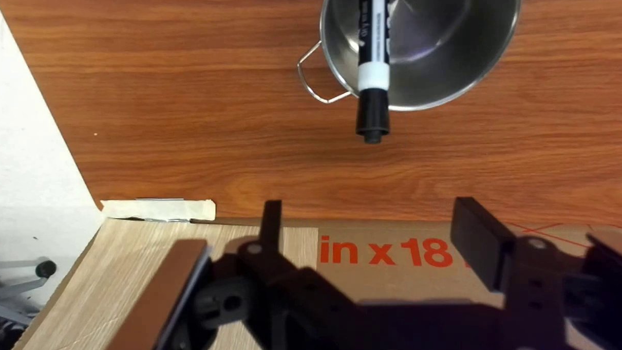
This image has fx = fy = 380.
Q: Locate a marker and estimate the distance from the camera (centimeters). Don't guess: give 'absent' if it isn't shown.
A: x=374, y=75, 17.2 centimetres
